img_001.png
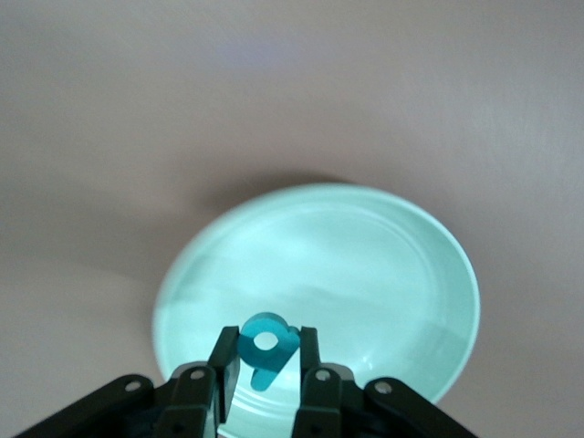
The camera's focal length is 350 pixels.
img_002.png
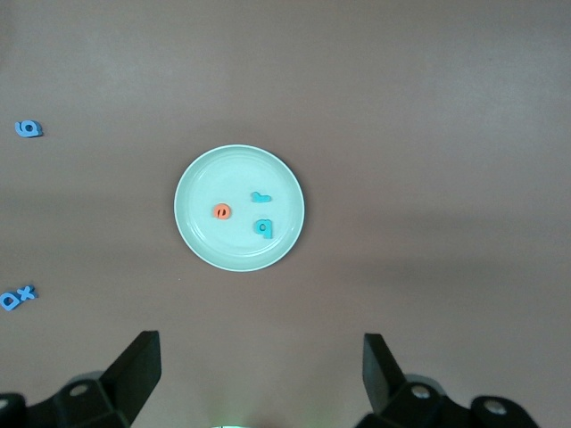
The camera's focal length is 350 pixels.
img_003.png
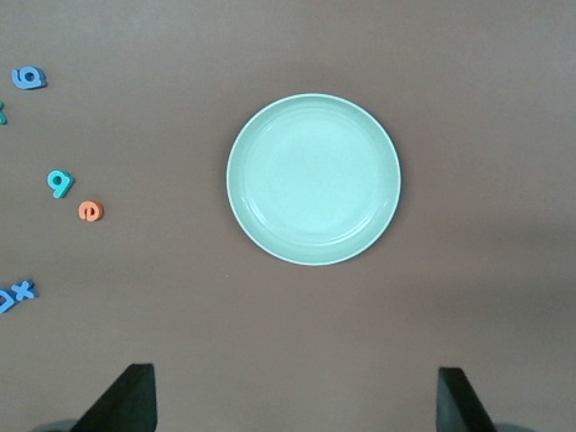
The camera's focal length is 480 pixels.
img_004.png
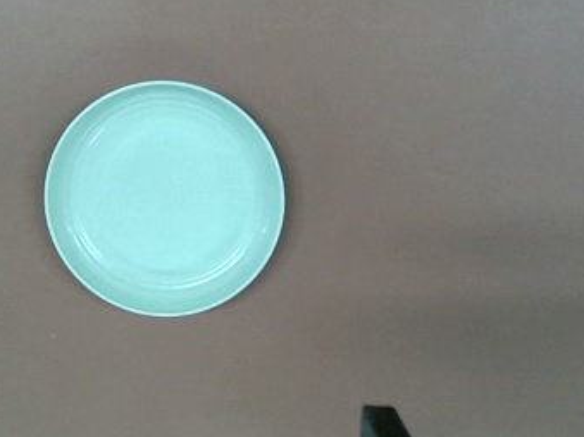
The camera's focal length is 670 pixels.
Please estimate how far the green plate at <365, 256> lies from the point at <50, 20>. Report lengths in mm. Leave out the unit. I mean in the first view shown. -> 208
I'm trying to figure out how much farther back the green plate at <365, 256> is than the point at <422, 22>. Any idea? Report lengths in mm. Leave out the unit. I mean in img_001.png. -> 40
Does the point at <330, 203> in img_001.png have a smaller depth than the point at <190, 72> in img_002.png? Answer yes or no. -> Yes
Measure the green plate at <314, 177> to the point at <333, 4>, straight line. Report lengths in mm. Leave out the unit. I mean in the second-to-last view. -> 195
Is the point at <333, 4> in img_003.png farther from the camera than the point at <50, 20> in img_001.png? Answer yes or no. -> Yes
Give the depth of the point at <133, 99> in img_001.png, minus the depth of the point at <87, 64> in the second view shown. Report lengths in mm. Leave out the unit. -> -319
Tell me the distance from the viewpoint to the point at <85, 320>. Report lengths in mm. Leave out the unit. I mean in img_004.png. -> 587
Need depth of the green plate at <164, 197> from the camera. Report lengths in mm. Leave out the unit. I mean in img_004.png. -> 563
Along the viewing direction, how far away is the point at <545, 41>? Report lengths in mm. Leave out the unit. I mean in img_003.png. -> 499
